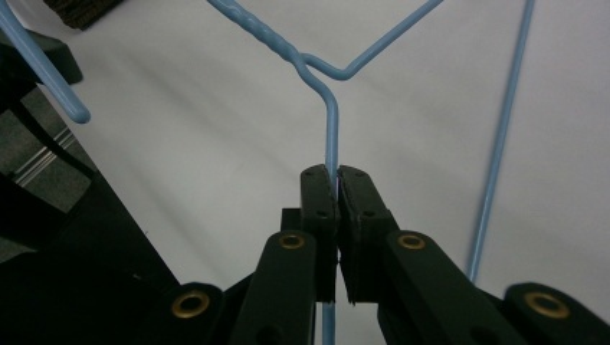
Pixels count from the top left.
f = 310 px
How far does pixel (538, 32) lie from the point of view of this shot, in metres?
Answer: It's 0.187 metres away.
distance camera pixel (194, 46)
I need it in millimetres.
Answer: That's 253 millimetres.
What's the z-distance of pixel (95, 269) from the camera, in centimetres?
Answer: It's about 28.5 centimetres away.
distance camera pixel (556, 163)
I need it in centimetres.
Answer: 15.5 centimetres from the camera.
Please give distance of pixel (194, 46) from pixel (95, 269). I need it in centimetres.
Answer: About 22.0 centimetres apart.
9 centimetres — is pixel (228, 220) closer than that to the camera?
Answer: No.
